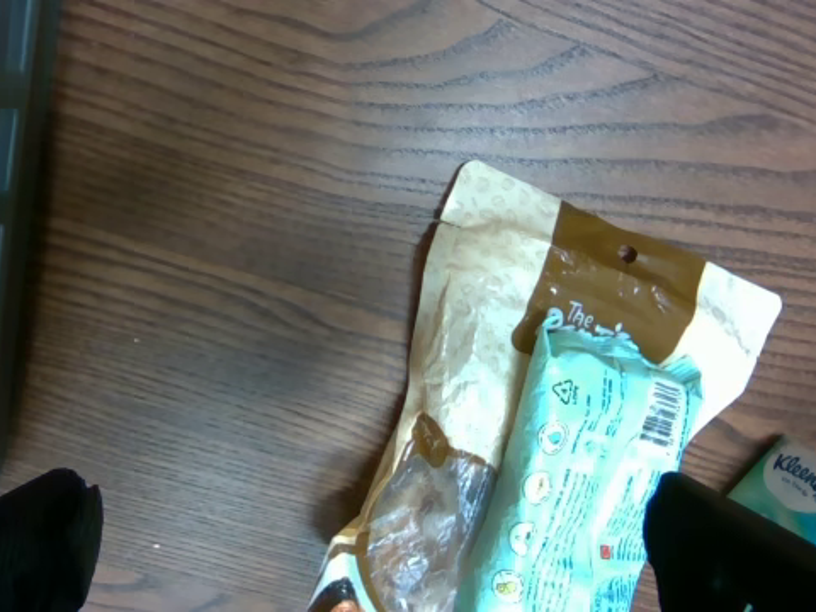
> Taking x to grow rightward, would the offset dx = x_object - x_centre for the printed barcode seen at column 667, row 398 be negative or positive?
positive
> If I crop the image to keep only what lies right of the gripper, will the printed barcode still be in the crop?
yes
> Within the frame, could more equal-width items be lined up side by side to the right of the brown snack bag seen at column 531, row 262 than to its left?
no
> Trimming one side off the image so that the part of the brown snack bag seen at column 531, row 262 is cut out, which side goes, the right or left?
right
